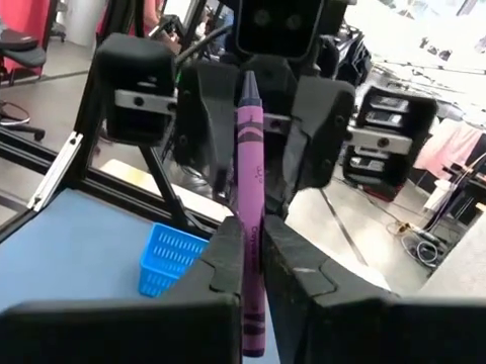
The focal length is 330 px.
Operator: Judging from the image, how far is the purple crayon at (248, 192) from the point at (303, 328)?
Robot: 2 inches
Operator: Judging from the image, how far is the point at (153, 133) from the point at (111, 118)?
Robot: 1 inch
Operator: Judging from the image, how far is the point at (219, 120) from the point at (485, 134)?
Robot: 187 inches
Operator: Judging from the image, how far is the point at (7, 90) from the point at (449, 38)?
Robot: 204 inches
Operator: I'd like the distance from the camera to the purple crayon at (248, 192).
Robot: 4 inches
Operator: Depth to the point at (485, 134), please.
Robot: 157 inches
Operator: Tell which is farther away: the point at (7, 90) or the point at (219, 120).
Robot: the point at (7, 90)
